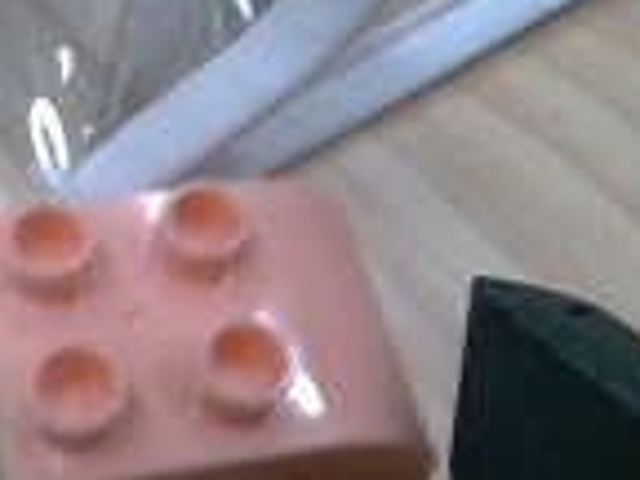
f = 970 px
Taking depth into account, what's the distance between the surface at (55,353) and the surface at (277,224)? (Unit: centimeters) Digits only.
3
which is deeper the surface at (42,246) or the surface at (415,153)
surface at (415,153)
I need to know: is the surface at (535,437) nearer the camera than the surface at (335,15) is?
Yes
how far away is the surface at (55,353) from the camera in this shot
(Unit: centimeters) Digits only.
9
